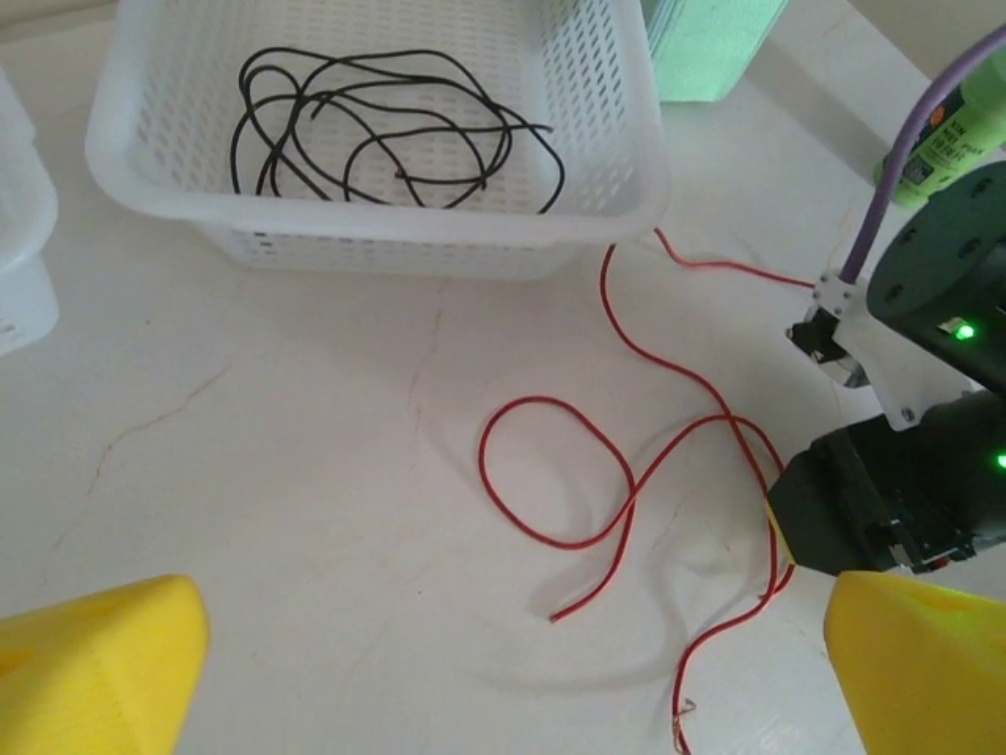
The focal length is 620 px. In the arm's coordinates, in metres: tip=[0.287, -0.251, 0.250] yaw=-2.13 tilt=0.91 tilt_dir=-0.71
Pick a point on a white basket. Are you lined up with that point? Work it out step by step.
White basket: at (563, 62)
Spot straight below the gripper: (427, 654)
Offset right in the image ~ 0.072 m
Offset up in the image ~ 0.364 m
Image right, in the arm's axes = (cos(yaw), sin(yaw)) = (cos(-2.13), sin(-2.13)) = (-0.531, -0.848)
Image up, in the arm's axes = (-sin(yaw), cos(yaw)) = (0.848, -0.531)
Move = offset right * image right + offset up * image up = 0.072 * (-0.531, -0.848) + 0.364 * (0.848, -0.531) = (0.270, -0.254) m
Target = tip + move = (0.287, -0.251) + (0.270, -0.254) = (0.557, -0.505) m
Distance to move = sqrt(0.270**2 + (-0.254)**2) = 0.371 m
Lined up (within 0.02 m)? 0.371 >= 0.02, so no
